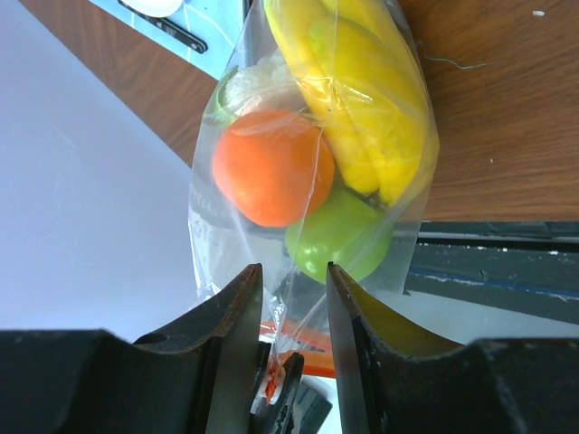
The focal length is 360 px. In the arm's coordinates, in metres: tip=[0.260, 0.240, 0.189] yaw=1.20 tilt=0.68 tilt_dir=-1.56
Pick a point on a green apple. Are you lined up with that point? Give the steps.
Green apple: at (345, 234)
Where the gripper would land if lowered vertically: (471, 41)
Gap right in the picture ~ 0.002 m
Gap up in the picture ~ -0.046 m
Picture right, in the arm's axes = (cos(yaw), sin(yaw)) = (cos(1.20), sin(1.20)) = (0.362, 0.932)
Picture up, in the arm's axes = (-sin(yaw), cos(yaw)) = (-0.932, 0.362)
Move = gap right * picture right + gap up * picture up = 0.002 * (0.362, 0.932) + (-0.046) * (-0.932, 0.362) = (0.044, -0.015) m
New position = tip + move = (0.260, 0.240) + (0.044, -0.015) = (0.304, 0.225) m
Length of the move = sqrt(0.044**2 + (-0.015)**2) = 0.046 m
Lined up (within 0.02 m)? 0.046 >= 0.02, so no
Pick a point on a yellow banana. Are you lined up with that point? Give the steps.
Yellow banana: at (290, 18)
Where the gripper would land if lowered vertically: (471, 41)
Gap right in the picture ~ -0.090 m
Gap up in the picture ~ 0.010 m
Picture right, in the arm's axes = (cos(yaw), sin(yaw)) = (cos(1.20), sin(1.20)) = (0.362, 0.932)
Picture up, in the arm's axes = (-sin(yaw), cos(yaw)) = (-0.932, 0.362)
Move = gap right * picture right + gap up * picture up = -0.090 * (0.362, 0.932) + 0.010 * (-0.932, 0.362) = (-0.042, -0.080) m
New position = tip + move = (0.260, 0.240) + (-0.042, -0.080) = (0.218, 0.160) m
Length of the move = sqrt((-0.042)**2 + (-0.080)**2) = 0.090 m
Lined up (within 0.02 m)? 0.090 >= 0.02, so no
